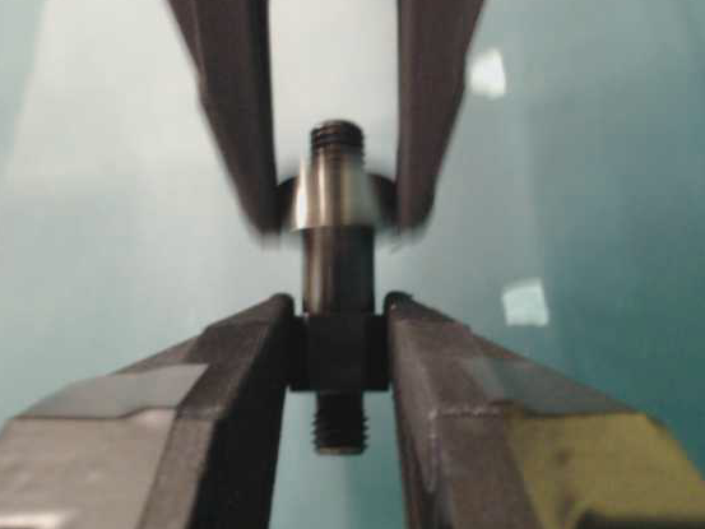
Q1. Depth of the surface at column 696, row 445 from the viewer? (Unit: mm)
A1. 185 millimetres

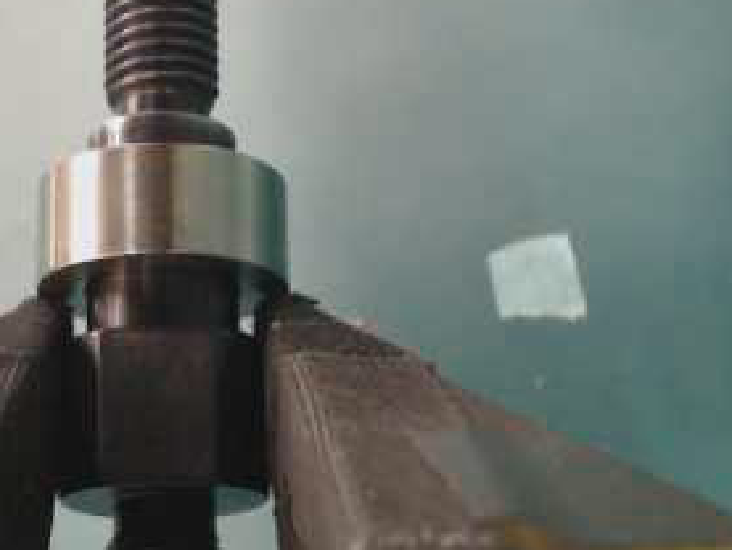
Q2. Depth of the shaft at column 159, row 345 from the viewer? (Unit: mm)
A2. 145 millimetres

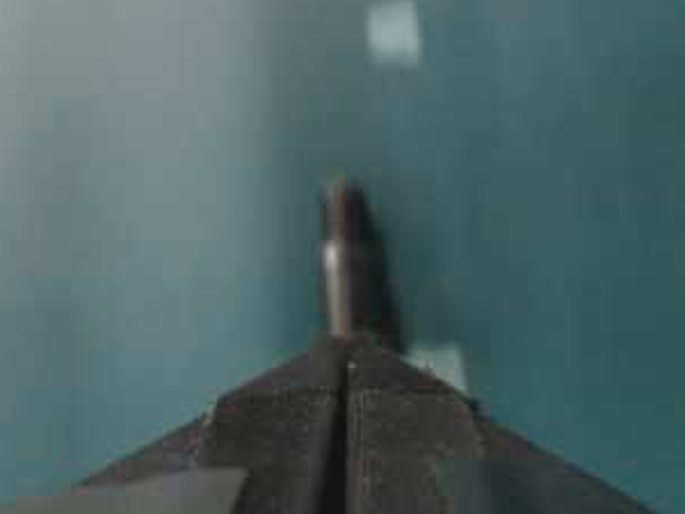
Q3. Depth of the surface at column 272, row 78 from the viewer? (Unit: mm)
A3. 341 millimetres

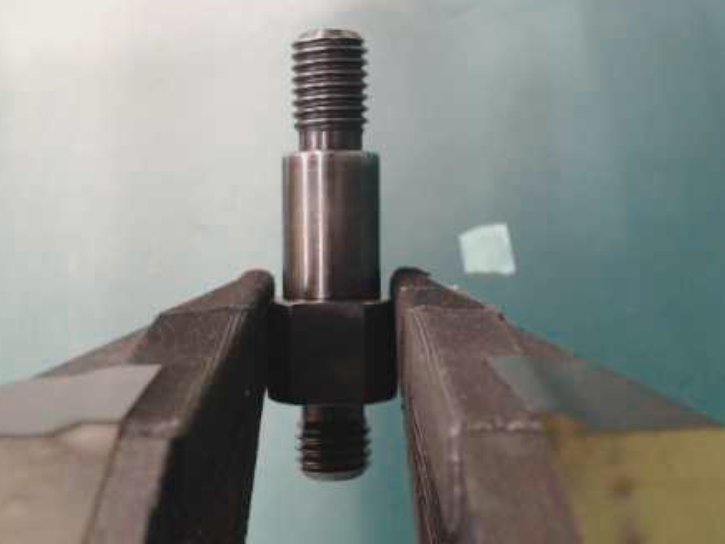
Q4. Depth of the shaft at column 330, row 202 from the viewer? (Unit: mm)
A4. 153 millimetres

